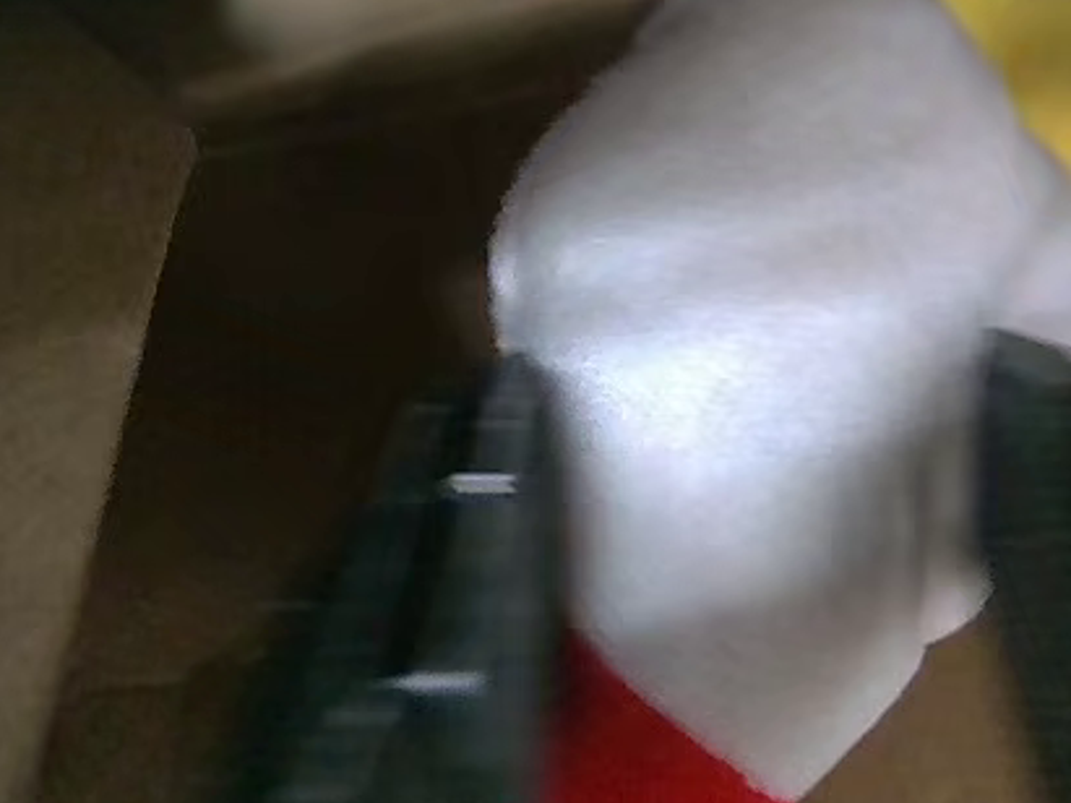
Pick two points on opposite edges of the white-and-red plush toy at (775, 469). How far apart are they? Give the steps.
Actual span ≈ 5.9 cm
Opposite edges: (498, 219), (953, 630)
Span in the image = √((953 - 498)² + (630 - 219)²) = 613 px
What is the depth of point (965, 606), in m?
0.10
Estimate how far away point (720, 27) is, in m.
0.11
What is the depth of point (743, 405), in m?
0.09
